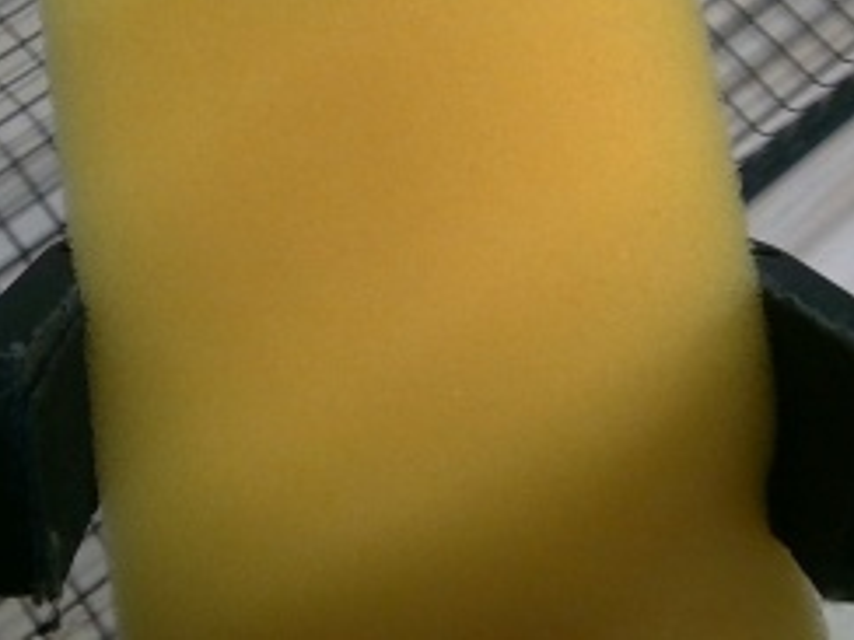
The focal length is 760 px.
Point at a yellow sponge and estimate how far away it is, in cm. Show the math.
Pixel: (435, 393)
Edge pixels: (95, 331), (743, 238)
Size in the image = sqrt((743 - 95)^2 + (331 - 238)^2) = 655 px
Actual size: about 6.8 cm
Distance = focal length * actual size / size in the image = 760 * 6.8 / 655 = 7.9 cm
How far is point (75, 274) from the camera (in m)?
0.081
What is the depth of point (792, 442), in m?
0.076
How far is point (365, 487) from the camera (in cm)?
7.5
